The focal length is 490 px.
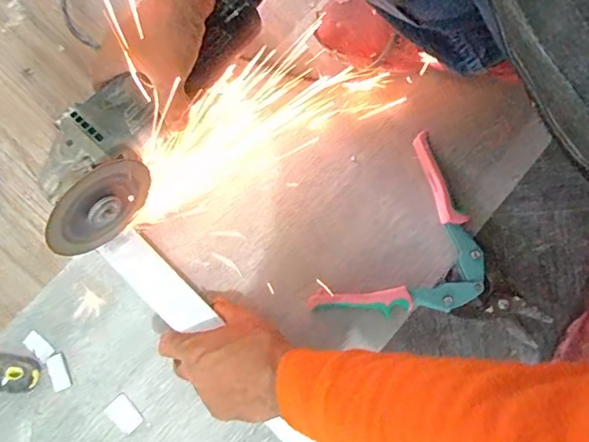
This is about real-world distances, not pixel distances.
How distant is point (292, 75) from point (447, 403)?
1.268 ft

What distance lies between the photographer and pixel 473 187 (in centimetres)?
53.5

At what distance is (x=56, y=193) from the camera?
39.9 centimetres

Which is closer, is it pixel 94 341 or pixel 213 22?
pixel 213 22

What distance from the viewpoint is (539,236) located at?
0.520m

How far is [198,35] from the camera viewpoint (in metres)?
0.395

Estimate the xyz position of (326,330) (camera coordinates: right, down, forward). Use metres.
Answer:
(0.033, 0.112, 0.505)

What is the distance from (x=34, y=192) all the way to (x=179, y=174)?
187mm

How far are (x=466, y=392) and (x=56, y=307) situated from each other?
425mm

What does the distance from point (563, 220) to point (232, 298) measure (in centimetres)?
36.0

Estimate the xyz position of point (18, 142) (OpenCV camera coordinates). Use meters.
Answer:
(-0.304, -0.086, 0.542)

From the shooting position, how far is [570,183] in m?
0.530

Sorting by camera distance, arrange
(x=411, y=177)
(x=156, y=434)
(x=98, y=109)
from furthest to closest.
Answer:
(x=411, y=177) > (x=156, y=434) > (x=98, y=109)

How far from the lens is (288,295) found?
510mm

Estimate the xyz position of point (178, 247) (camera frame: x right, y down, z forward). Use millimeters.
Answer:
(-123, 28, 522)

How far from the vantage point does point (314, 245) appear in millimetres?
521

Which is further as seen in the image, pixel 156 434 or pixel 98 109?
pixel 156 434

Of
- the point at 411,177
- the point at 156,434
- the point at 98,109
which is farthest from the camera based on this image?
the point at 411,177

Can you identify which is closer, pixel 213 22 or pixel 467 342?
pixel 213 22

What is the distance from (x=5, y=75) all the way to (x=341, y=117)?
0.383 m

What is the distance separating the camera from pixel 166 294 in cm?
45.4

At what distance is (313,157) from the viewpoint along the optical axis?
1.761 feet

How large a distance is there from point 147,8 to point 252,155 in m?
0.171
